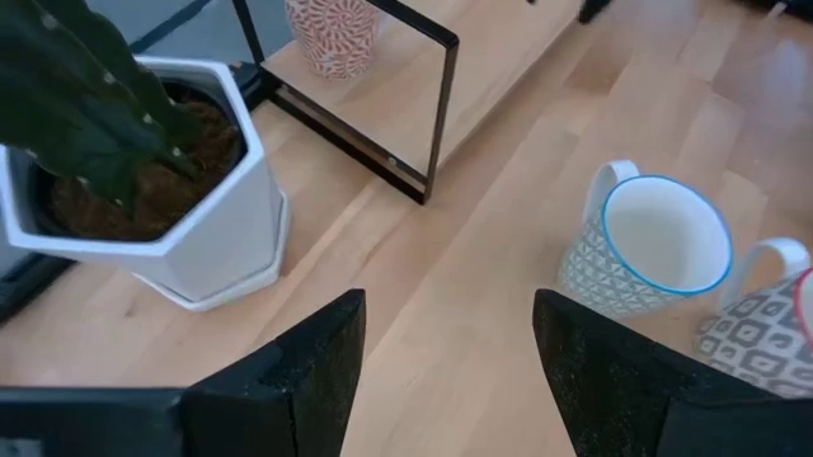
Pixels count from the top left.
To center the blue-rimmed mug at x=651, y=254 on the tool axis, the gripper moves 6.7 inches to the right and 2.6 inches down.
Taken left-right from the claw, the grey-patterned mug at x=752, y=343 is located 8.7 inches to the right.
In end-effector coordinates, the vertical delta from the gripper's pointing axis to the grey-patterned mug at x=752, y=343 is 4.3 inches down.
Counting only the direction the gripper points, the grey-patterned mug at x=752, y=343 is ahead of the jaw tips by 5.4 inches.
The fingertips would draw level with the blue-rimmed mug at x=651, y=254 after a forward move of 7.4 inches.
